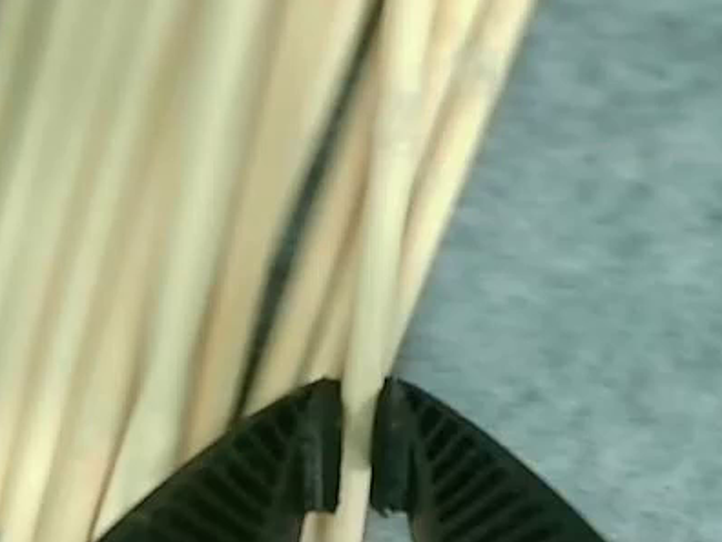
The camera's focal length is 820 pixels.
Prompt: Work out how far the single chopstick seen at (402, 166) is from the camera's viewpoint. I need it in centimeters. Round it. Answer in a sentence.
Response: The camera is 11 cm from the single chopstick seen at (402, 166).

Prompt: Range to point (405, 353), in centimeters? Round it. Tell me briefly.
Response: Approximately 13 cm.

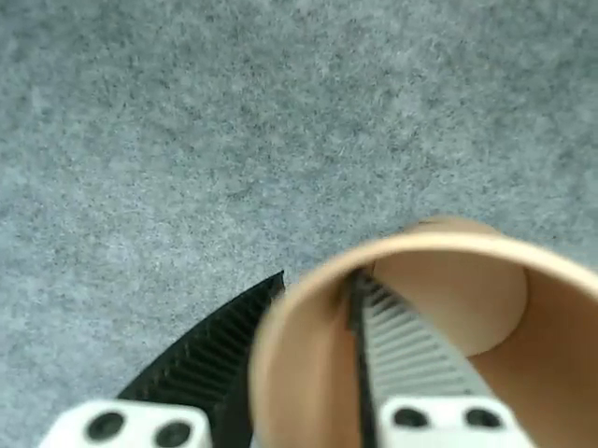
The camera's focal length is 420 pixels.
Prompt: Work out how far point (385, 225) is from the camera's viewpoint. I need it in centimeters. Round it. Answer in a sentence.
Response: The camera is 15 cm from point (385, 225).

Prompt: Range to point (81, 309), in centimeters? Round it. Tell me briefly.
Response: Approximately 17 cm.

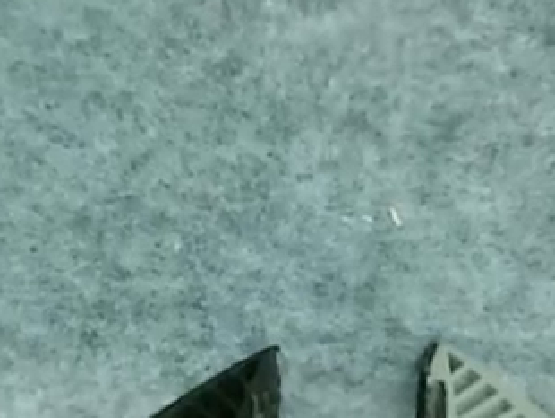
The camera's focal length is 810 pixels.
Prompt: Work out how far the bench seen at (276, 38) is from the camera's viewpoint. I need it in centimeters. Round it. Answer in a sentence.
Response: The camera is 11 cm from the bench seen at (276, 38).

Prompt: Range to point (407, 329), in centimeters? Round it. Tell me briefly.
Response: Approximately 12 cm.

